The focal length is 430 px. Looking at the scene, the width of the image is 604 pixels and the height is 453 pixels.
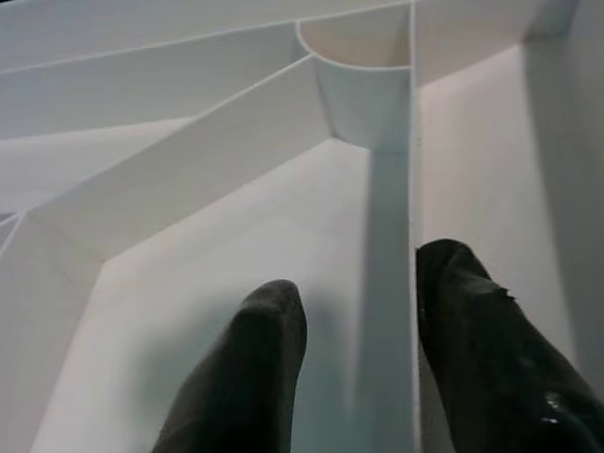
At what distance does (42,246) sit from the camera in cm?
16.7

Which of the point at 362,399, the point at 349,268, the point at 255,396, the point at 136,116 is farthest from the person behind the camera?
the point at 136,116

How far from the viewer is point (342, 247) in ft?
0.466

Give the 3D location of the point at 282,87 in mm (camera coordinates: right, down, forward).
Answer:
(-6, -49, 152)

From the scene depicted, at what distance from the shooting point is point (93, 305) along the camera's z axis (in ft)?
0.567

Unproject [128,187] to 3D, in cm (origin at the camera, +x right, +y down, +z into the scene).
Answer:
(-6.4, -1.5, 16.4)

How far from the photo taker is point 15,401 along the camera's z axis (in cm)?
14.3

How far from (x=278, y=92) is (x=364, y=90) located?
3.0cm

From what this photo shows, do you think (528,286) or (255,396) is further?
(528,286)

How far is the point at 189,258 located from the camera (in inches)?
6.58

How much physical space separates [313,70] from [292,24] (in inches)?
1.10

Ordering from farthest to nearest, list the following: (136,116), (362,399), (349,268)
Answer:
1. (136,116)
2. (349,268)
3. (362,399)

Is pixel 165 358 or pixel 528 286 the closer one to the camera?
pixel 528 286

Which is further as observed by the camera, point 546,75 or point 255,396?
point 546,75

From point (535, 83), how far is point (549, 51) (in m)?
0.015

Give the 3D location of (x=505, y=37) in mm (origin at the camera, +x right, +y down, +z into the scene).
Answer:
(77, -71, 160)

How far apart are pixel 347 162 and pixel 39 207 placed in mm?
116

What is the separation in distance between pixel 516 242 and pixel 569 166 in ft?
0.103

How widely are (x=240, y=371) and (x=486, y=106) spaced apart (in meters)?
0.135

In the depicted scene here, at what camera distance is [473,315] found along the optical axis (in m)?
0.069

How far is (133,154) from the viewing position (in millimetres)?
156

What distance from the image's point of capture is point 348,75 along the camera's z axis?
146 mm

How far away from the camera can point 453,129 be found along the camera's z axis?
6.06 inches
